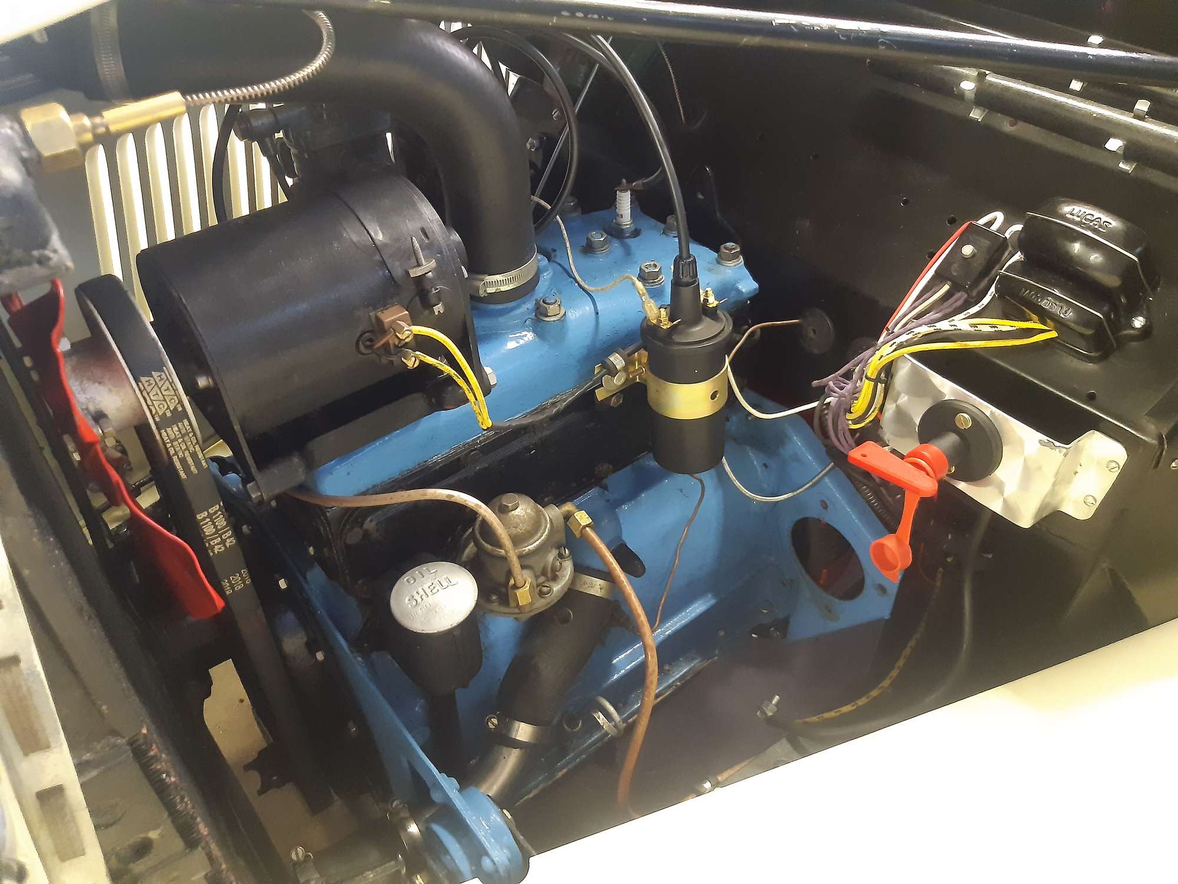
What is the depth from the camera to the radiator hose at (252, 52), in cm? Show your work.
Opposite edges: (63, 24), (535, 271)
Real span parallel to the image plane ~ 34.2 cm
Span in the image = sqrt((535 - 63)**2 + (271 - 24)**2) = 533 px
Focal length ~ 880 px
Distance from the camera = focal length * real span / span in the image = 880 * 34.2 / 533 = 56.5 cm
